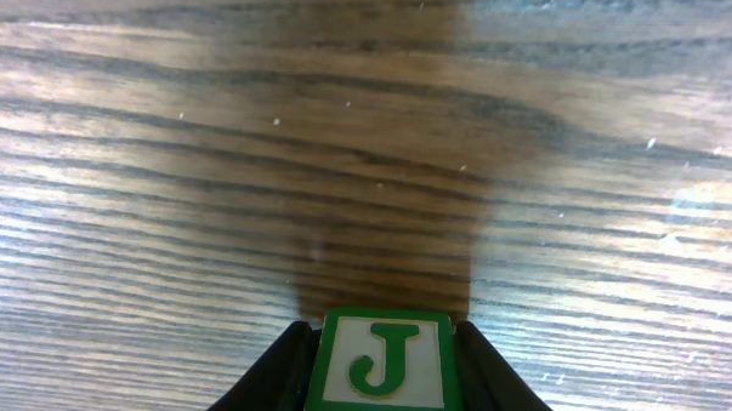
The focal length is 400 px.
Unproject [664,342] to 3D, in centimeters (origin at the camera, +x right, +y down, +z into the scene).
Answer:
(7.3, 3.4, 9.5)

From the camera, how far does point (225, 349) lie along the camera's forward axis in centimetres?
10.8

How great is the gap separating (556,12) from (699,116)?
0.111 ft

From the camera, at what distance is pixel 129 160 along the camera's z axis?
84 millimetres

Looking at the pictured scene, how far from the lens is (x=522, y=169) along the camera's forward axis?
7.7 cm

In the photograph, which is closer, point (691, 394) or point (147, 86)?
point (147, 86)

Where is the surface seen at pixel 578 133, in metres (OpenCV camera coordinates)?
(0.040, -0.014, 0.073)

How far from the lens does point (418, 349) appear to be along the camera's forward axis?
85mm

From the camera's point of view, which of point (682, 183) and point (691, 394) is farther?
point (691, 394)

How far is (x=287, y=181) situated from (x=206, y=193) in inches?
0.72

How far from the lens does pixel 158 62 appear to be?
7.4 centimetres

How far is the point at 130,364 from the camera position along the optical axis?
0.114 metres

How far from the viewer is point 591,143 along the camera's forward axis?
74 millimetres

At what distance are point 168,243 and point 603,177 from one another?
9.6cm

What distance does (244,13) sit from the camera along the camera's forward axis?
0.226ft

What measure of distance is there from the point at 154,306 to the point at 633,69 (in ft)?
0.388

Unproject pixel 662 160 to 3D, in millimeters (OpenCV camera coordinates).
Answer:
(57, -9, 74)

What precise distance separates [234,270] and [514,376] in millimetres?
65

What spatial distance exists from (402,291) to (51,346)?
0.334 ft

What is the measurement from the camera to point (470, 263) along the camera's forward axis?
89 mm
